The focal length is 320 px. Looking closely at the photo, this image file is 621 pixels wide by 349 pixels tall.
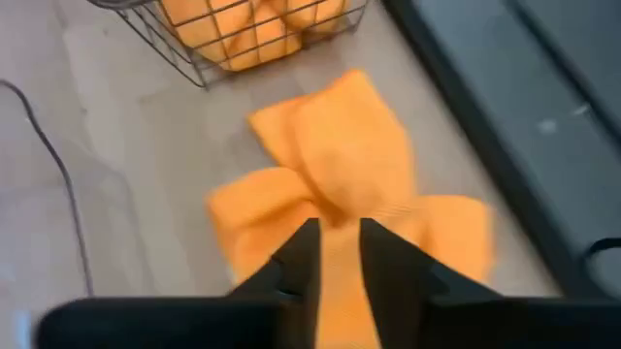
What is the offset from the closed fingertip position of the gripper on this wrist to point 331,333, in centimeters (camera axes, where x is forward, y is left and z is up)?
(7.1, 0.0, -7.2)

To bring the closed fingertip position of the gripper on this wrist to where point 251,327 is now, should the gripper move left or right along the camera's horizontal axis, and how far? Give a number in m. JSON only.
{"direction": "left", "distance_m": 0.017}

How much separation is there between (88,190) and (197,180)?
0.087 m

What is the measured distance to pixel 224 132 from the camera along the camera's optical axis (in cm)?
27.0

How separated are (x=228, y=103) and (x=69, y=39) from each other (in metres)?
0.165

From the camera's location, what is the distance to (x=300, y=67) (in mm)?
290

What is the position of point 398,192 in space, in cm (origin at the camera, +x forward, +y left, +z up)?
(18.3, -5.0, -0.9)

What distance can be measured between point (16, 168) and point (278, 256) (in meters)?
0.296

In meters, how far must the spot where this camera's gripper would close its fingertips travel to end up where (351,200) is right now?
0.082

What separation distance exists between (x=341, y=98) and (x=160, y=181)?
0.534 ft

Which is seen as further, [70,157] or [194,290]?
[70,157]

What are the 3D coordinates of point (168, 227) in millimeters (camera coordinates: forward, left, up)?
(245, 113, -40)

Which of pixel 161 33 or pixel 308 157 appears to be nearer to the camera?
pixel 308 157

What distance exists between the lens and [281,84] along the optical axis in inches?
11.20

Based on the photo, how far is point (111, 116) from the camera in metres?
0.270

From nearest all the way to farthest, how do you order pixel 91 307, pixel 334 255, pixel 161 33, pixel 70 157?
pixel 91 307, pixel 334 255, pixel 70 157, pixel 161 33

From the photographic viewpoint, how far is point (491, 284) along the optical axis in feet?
0.791

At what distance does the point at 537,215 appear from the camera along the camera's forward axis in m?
0.244

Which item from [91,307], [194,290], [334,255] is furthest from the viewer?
[194,290]

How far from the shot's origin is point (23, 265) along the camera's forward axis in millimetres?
233

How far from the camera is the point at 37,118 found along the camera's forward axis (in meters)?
0.267

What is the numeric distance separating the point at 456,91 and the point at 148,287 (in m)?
0.294

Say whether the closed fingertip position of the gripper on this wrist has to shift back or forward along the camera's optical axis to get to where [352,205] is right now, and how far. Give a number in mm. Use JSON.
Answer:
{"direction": "forward", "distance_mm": 80}

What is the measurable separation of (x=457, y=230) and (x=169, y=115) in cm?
25.0

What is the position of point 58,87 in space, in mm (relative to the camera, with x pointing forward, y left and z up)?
(276, 225, 79)

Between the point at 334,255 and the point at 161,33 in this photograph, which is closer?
the point at 334,255

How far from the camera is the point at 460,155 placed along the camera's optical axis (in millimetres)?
271
